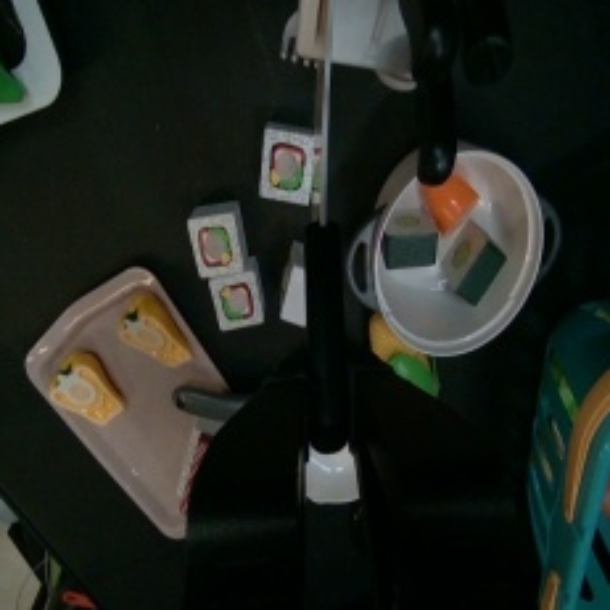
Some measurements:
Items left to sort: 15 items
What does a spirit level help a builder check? It shows whether a surface is perfectly horizontal or vertical.
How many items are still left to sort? There are 15 items left to sort.
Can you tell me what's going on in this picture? It's a dim, top-down view from a gripper over a dark table with what look like toy kitchen items, including a pink tray, a white pot with blocks in it, some small white boxes with printed pictures and a teal basket.
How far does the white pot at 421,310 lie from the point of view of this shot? 32.9 cm
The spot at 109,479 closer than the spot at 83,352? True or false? False
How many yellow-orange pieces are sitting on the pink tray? There are two yellow-orange pieces on the tray.
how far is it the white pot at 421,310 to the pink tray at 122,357 26.1 cm
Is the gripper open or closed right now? It looks closed, with a black-handled object held in the middle.
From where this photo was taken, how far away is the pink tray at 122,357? 37.0 cm
